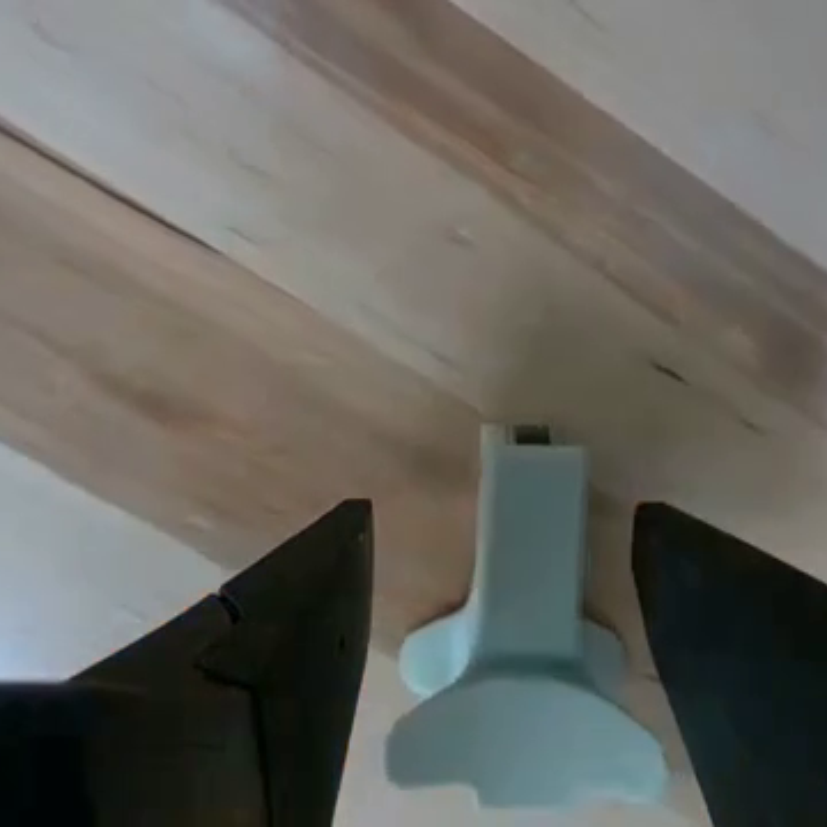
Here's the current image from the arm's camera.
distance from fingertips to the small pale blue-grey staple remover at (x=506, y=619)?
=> 1.2 cm.
